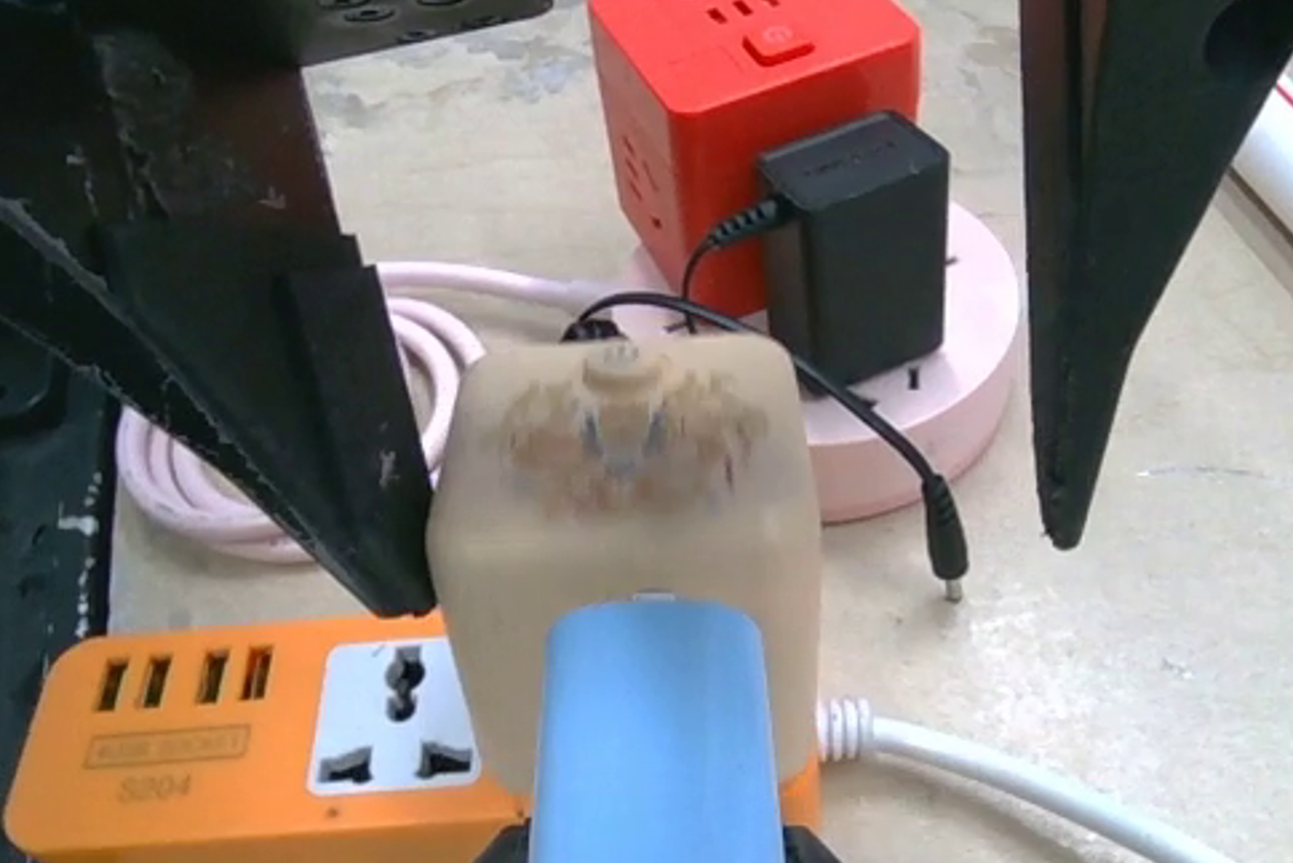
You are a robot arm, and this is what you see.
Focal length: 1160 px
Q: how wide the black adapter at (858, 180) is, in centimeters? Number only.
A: 3.8
